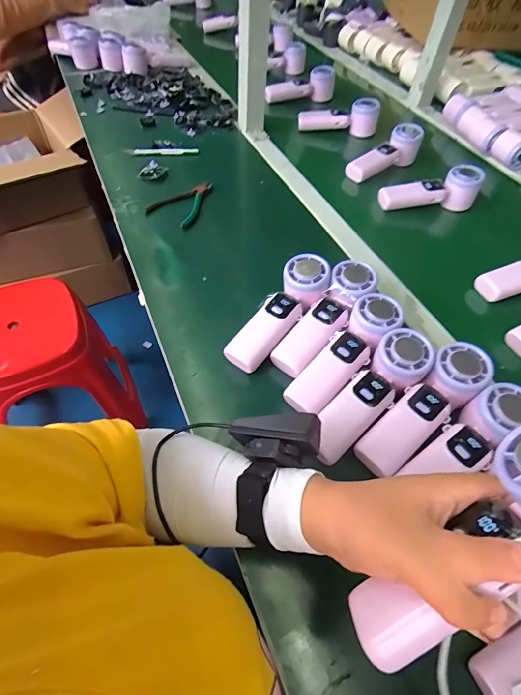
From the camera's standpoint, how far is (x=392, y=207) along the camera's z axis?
2.031 ft

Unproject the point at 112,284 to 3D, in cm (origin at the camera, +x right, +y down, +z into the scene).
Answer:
(-58.5, -24.7, 143.7)

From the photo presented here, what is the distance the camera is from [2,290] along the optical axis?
2.851 ft

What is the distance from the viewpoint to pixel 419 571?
0.601ft

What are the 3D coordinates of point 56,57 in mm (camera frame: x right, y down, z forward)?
(-558, -793, 997)

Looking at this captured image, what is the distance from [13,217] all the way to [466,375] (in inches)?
44.25

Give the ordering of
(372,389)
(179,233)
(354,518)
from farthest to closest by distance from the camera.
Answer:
(179,233) → (372,389) → (354,518)

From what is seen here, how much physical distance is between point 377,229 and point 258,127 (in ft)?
1.547

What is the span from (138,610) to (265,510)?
0.095 metres

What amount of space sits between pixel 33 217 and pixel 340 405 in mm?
1087

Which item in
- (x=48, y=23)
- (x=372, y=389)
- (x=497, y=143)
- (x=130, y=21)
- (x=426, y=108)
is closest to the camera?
(x=372, y=389)

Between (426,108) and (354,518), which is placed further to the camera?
(426,108)

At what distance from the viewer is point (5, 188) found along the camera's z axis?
874mm

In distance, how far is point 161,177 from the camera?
2.133 feet

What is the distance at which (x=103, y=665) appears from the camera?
0.526 feet

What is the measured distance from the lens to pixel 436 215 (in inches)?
25.91

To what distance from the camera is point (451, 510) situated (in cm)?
20.7

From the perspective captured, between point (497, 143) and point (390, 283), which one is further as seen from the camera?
point (497, 143)

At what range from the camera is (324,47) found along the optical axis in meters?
1.126

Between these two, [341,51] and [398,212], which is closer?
[398,212]

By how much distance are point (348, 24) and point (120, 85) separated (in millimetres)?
702

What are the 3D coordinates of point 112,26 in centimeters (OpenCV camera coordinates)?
(-41.1, -89.3, 101.3)

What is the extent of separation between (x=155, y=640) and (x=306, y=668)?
0.512 ft
